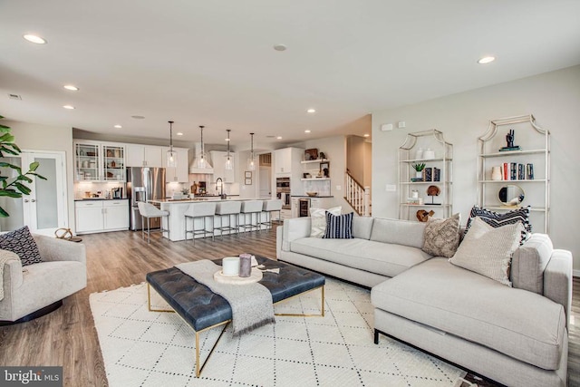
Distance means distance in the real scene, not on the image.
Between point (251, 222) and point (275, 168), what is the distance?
8.79 ft

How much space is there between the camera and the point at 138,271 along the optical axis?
4070mm

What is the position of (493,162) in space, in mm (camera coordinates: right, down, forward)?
(3156, -478, 4352)

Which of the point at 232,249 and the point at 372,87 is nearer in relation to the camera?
the point at 372,87

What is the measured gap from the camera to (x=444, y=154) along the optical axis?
4.82 metres

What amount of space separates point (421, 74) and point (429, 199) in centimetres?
227

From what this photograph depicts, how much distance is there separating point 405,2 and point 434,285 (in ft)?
7.25

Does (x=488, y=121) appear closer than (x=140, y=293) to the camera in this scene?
No

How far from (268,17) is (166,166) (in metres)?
7.30

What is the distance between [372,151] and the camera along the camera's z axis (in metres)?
5.70

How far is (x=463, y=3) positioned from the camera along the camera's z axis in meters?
2.28

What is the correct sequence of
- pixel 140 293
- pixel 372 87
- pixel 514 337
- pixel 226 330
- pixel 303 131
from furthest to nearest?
pixel 303 131 → pixel 372 87 → pixel 140 293 → pixel 226 330 → pixel 514 337

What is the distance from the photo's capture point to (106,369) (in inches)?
74.9

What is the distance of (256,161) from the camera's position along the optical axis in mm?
10867

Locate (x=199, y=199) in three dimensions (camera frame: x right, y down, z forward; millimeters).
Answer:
(-2467, 174, 7676)

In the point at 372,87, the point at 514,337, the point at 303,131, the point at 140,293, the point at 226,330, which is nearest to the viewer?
the point at 514,337

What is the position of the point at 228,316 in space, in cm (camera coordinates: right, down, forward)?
(-42, 85, 194)

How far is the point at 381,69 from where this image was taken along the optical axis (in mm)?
3582

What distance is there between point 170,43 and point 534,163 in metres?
4.96

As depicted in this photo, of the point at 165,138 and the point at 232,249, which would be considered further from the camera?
the point at 165,138

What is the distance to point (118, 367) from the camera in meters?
1.92

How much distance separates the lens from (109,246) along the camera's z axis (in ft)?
18.8

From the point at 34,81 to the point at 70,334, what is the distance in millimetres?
3514
